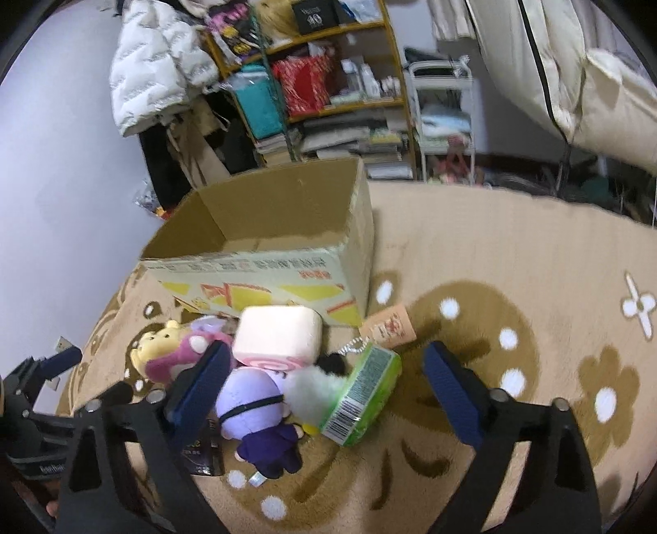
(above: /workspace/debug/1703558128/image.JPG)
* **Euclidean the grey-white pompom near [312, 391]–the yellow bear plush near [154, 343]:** 21.2 centimeters
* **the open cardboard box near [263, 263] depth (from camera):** 19.1 centimeters
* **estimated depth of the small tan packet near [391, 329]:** 22.8 centimeters
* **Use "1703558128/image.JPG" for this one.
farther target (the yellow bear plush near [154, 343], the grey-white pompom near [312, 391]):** the yellow bear plush
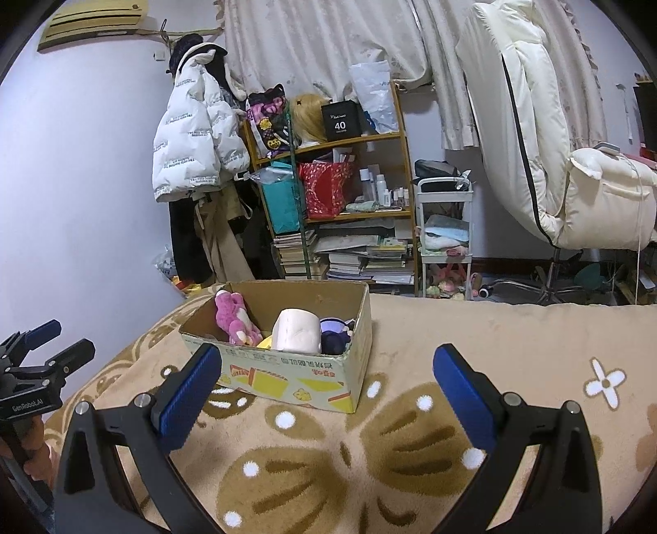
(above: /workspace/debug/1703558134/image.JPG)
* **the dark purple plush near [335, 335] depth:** 30.7 centimeters
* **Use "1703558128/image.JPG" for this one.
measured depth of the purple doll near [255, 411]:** 17.9 centimeters
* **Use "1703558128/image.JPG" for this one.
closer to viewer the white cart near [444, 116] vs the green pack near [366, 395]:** the green pack
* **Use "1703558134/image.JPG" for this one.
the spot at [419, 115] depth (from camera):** 97.7 centimeters
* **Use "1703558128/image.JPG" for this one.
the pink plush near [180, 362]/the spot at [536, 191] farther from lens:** the spot at [536, 191]
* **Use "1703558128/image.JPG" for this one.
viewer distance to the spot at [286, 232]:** 35.6 centimeters
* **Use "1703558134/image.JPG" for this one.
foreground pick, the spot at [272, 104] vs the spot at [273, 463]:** the spot at [273, 463]
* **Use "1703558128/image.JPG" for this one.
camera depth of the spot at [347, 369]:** 22.3 centimeters
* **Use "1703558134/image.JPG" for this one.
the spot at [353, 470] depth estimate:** 21.3 centimeters
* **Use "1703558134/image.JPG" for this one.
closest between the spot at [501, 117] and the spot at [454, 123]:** the spot at [501, 117]
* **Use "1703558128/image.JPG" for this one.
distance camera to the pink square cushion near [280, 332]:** 21.4 centimeters
